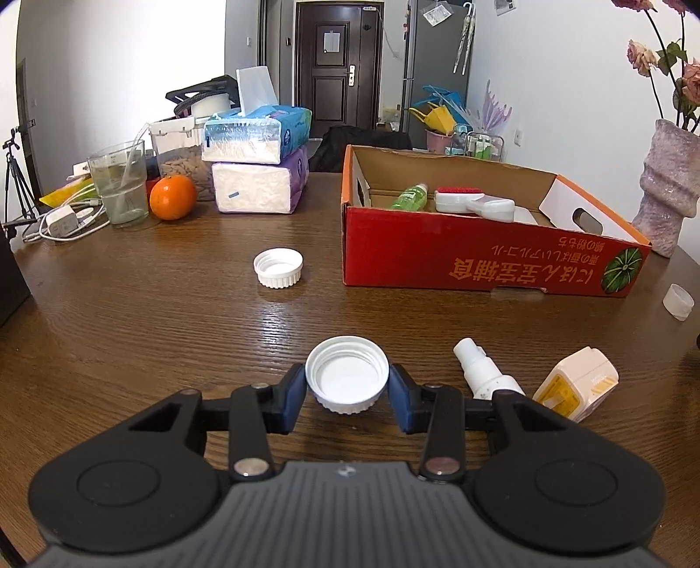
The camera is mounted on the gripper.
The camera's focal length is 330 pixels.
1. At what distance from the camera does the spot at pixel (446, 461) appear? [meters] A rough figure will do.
~0.06 meters
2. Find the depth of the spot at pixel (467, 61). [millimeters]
~2187 millimeters
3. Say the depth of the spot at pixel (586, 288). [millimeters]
~265 millimeters
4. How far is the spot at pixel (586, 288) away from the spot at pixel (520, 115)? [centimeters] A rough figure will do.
~171 centimeters
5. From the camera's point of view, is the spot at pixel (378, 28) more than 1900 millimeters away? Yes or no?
yes
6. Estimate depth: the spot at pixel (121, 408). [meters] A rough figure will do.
~0.16 meters
